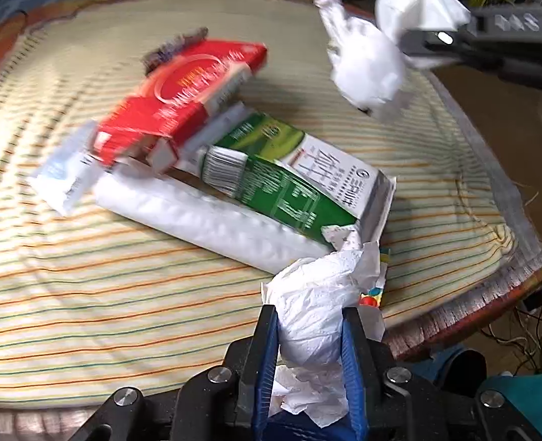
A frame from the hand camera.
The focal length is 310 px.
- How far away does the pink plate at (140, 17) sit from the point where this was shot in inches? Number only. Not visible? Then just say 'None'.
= None
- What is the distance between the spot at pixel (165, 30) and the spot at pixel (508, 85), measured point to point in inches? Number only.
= 86.6
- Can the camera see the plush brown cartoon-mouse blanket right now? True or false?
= false
